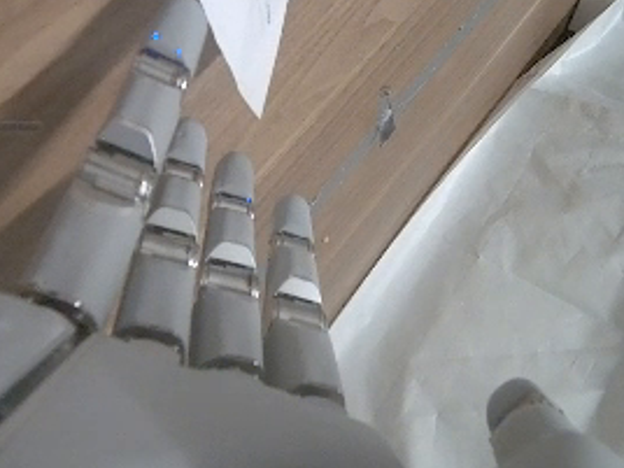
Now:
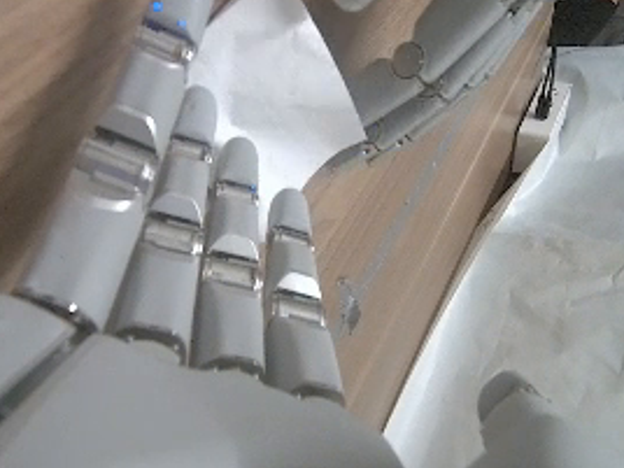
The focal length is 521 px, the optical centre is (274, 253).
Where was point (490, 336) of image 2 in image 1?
[503, 187]
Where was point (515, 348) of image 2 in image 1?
[524, 202]
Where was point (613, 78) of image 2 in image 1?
out of view
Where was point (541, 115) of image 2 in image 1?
out of view
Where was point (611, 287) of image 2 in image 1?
out of view
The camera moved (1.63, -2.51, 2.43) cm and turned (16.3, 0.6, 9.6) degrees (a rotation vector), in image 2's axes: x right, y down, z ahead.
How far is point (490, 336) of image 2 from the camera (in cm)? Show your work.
In image 1: (503, 187)
Lens distortion: small, but non-square pixels can throw off triangulation
Estimated depth: about 54.4 cm
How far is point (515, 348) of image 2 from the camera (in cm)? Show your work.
In image 1: (524, 202)
Lens distortion: small, but non-square pixels can throw off triangulation
Estimated depth: about 52.8 cm
